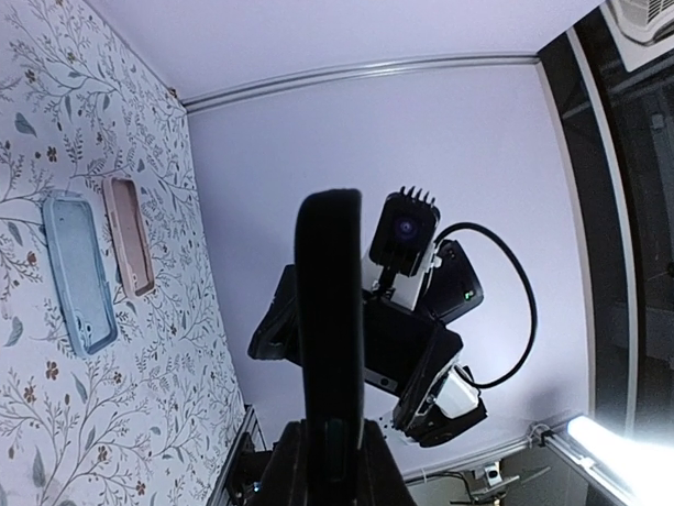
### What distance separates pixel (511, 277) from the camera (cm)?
approx. 86.8 centimetres

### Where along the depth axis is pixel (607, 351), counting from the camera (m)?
approx. 2.198 metres

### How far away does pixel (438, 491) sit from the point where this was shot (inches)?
approx. 33.8 inches

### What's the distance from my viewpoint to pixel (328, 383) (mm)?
approx. 71 millimetres

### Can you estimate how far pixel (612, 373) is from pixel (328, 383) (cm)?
approx. 302.0 centimetres

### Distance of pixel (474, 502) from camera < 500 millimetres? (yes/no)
no

